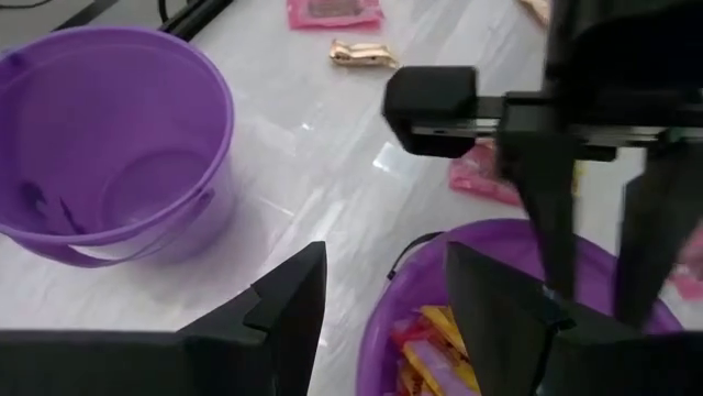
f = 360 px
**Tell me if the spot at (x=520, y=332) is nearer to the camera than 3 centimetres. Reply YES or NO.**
NO

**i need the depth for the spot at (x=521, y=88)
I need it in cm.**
Depth: 40.9 centimetres.

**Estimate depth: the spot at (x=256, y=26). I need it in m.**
Roughly 0.394 metres.

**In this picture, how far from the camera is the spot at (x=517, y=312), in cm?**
Estimated at 6.7 centimetres.

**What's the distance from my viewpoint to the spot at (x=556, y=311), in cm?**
Roughly 6.4 centimetres from the viewpoint.

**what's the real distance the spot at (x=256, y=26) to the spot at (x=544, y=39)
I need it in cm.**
Roughly 35.5 centimetres.

